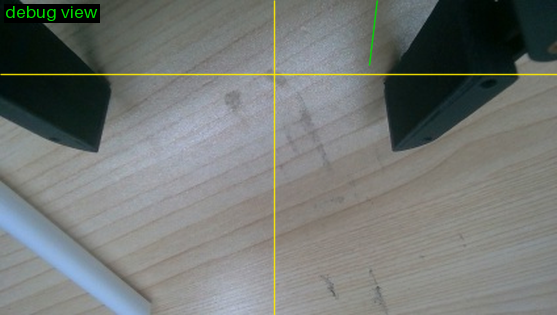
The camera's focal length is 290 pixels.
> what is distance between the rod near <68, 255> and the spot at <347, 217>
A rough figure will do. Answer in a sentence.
The segment joining the rod near <68, 255> and the spot at <347, 217> has a length of 0.13 m.
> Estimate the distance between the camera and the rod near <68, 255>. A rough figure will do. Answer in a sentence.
The rod near <68, 255> is at a depth of 0.13 m.
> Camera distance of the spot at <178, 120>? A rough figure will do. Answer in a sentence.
Relative to the camera, the spot at <178, 120> sits at a depth of 0.11 m.
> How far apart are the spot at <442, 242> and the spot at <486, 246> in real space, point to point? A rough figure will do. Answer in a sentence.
Measured in 3D, the distance from the spot at <442, 242> to the spot at <486, 246> is 0.02 m.
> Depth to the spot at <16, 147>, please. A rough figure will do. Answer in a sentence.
The camera sees the spot at <16, 147> at a depth of 0.11 m.
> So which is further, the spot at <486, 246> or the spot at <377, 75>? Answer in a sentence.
Of the two, the spot at <486, 246> and the spot at <377, 75>, the farther is the spot at <486, 246>.
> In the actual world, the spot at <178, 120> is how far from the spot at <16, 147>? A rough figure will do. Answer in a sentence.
The spot at <178, 120> and the spot at <16, 147> sit about 0.07 m from each other.
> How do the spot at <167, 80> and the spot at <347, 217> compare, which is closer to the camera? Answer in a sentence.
Between the spot at <167, 80> and the spot at <347, 217>, the one more in the foreground is the spot at <167, 80>.
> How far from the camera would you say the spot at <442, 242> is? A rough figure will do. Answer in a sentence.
In camera coordinates, the spot at <442, 242> has a depth of 0.13 m.
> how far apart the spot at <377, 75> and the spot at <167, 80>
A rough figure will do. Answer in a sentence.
The spot at <167, 80> lies at a distance from the spot at <377, 75> of about 0.07 m.
